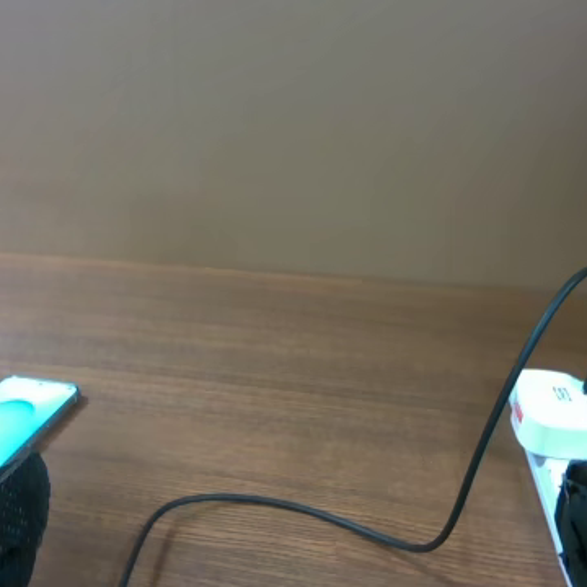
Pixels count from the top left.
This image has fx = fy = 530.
For the next grasp on the phone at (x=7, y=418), shift left or shift right?
left
The phone — how far ahead of the fingertips along the approach axis? Measure in meters. Number only.
0.232
